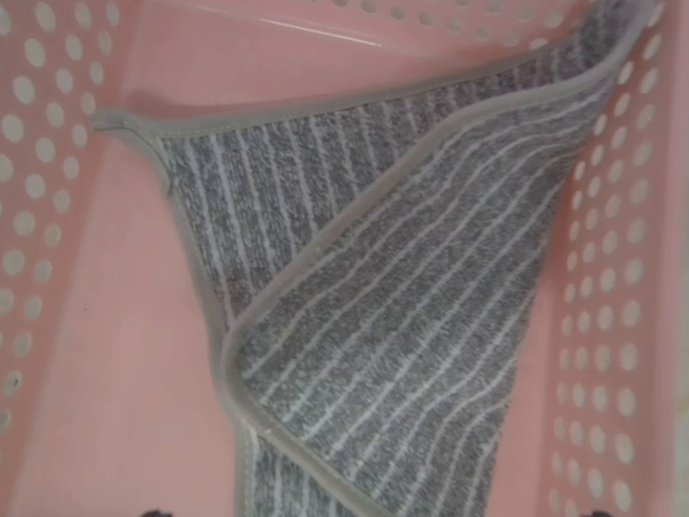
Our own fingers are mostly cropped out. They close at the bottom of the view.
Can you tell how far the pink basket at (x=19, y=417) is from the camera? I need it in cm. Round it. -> roughly 18 centimeters
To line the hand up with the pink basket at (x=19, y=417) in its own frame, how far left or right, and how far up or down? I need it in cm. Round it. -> 16 centimeters left / 4 centimeters down
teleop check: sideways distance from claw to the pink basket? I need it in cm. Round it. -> 16 centimeters left
